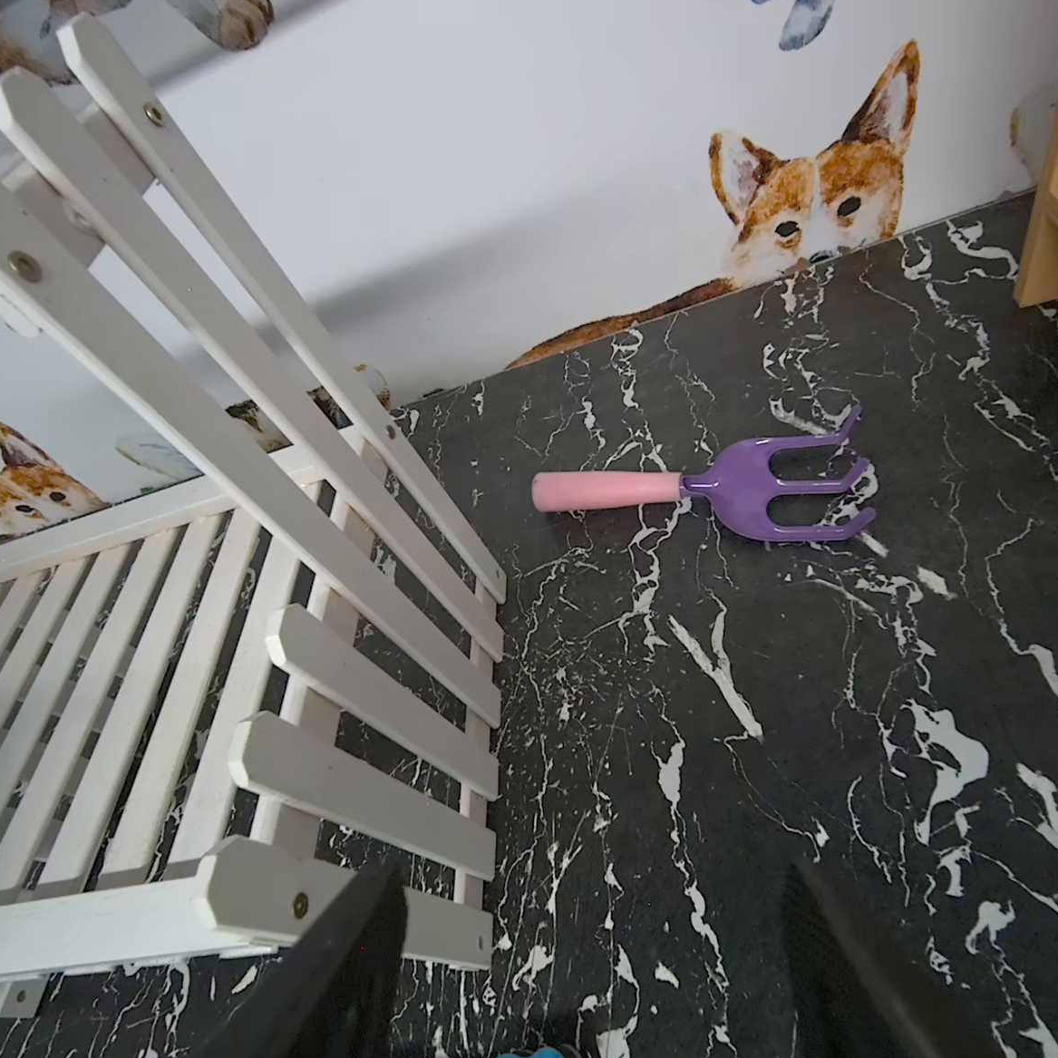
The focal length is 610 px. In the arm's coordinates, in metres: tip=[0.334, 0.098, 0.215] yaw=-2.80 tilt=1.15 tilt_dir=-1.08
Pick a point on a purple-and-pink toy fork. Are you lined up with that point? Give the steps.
Purple-and-pink toy fork: at (739, 484)
Where the gripper would land, going straight down: (761, 995)
Offset right in the picture ≈ 0.027 m, after correcting for the viewing angle (in raw pixels, the point is left of the landing spot)
Offset up in the picture ≈ 0.240 m
Picture right, in the arm's axes = (cos(yaw), sin(yaw)) = (cos(-2.80), sin(-2.80)) = (-0.942, -0.335)
Picture up, in the arm's axes = (-sin(yaw), cos(yaw)) = (0.335, -0.942)
Move = offset right * picture right + offset up * picture up = 0.027 * (-0.942, -0.335) + 0.240 * (0.335, -0.942) = (0.055, -0.235) m
New position = tip + move = (0.334, 0.098) + (0.055, -0.235) = (0.389, -0.137) m
Distance to move = sqrt(0.055^2 + (-0.235)^2) = 0.241 m
Lined up (within 0.02 m)? 0.241 >= 0.02, so no
